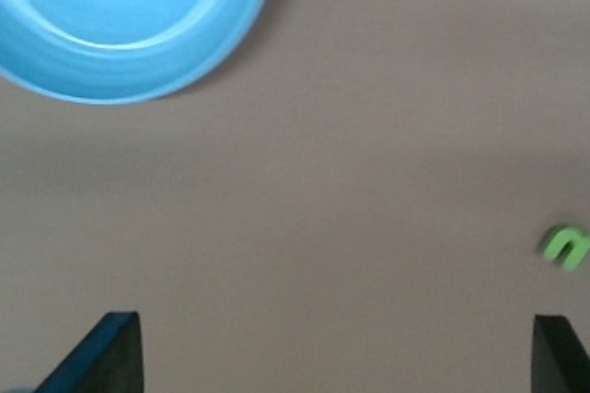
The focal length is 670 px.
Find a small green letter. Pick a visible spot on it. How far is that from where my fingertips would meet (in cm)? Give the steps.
Where the fingertips would meet: pixel (336, 351), depth ≈ 16.4 cm
Small green letter: pixel (568, 243), depth ≈ 41.7 cm
Forward = object depth - fingertip depth = 41.7 - 16.4 = 25.3 cm
Right of the fingertips ≈ 13.0 cm
Down from the fingertips ≈ 2.7 cm
Distance = √(forward² + right² + down²) = √(25.3² + 13.0² + 2.7²) = 28.6 cm
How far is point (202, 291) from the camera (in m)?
0.420
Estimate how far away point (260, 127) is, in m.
0.400
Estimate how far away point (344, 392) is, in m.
0.436
